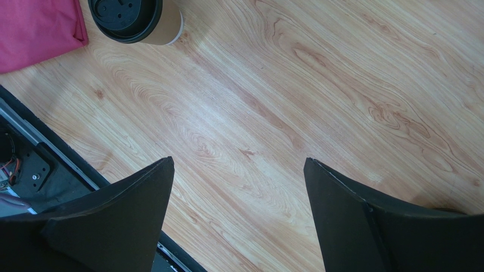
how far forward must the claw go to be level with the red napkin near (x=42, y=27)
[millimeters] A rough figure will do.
289mm.
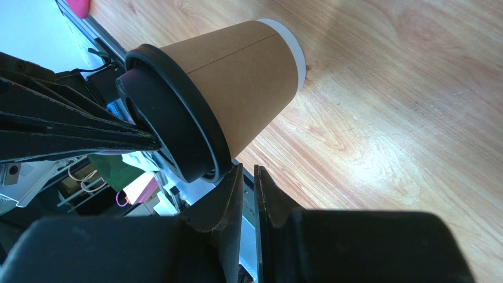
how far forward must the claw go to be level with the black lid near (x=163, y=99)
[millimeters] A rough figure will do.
10mm.
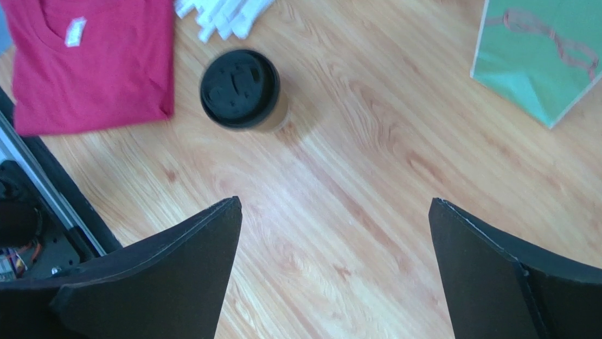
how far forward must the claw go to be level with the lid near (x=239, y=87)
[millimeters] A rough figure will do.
212mm.
